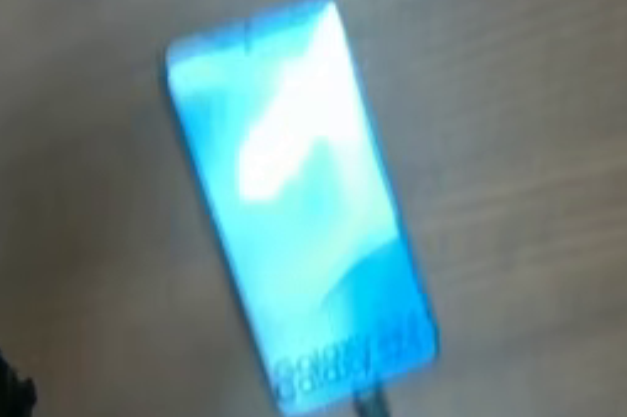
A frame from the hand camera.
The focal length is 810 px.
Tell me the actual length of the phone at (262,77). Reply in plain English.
It comes to about 16.2 cm.
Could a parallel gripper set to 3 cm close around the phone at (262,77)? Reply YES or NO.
NO
